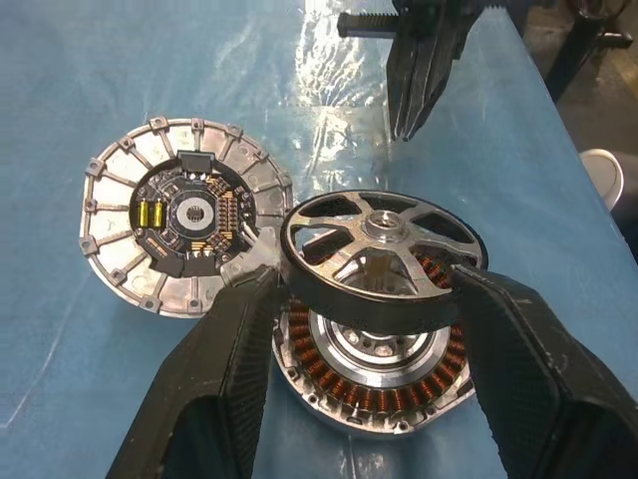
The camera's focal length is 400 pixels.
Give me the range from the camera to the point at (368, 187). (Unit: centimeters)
25.1cm
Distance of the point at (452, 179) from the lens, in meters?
0.256m
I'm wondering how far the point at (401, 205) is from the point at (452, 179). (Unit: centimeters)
11.5cm
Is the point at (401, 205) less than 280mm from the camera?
Yep
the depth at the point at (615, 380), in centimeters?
6.2cm
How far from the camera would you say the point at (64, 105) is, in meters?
0.305m
